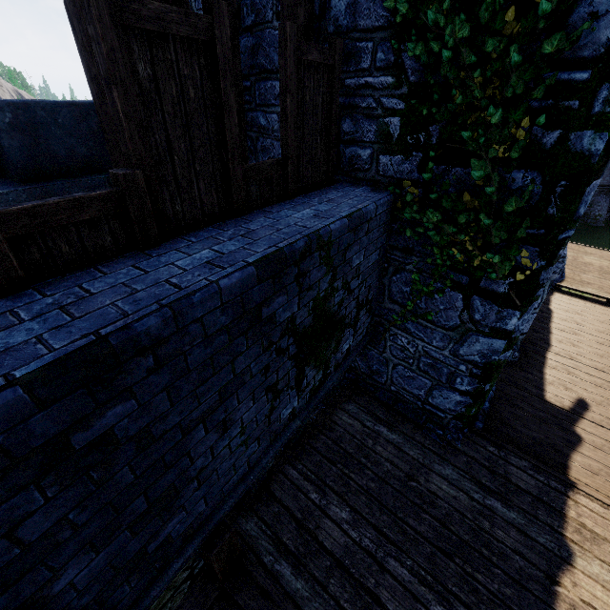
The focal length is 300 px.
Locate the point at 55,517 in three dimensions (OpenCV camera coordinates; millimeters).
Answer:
(-1385, 1178, 1694)

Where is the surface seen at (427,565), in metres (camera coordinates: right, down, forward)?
(1.60, 3.40, 3.98)

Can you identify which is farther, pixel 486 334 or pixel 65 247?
pixel 486 334

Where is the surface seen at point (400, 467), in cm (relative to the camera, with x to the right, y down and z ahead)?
(159, 269, 505)

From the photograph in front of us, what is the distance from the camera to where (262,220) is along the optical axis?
3.24 m

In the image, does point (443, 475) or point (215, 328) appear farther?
point (443, 475)

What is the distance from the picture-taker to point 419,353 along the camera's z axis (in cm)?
533

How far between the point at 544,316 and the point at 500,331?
248 inches

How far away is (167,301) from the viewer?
1903 millimetres

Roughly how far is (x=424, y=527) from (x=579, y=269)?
11.9 metres

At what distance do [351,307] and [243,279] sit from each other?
7.94ft

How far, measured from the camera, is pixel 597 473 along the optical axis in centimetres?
515

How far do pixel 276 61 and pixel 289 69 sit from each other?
212 cm

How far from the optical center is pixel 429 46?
342 centimetres

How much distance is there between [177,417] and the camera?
7.32 feet

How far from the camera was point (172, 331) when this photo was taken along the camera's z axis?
6.34 feet

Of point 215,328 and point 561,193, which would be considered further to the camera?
point 561,193

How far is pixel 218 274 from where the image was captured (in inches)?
87.4

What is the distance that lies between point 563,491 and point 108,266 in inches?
271

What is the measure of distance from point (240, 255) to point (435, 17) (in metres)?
3.31

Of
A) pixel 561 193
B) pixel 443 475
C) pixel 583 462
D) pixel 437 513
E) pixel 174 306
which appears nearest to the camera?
pixel 174 306

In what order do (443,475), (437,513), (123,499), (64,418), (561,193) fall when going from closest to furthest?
(64,418) → (123,499) → (561,193) → (437,513) → (443,475)

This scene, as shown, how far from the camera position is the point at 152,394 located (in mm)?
1969
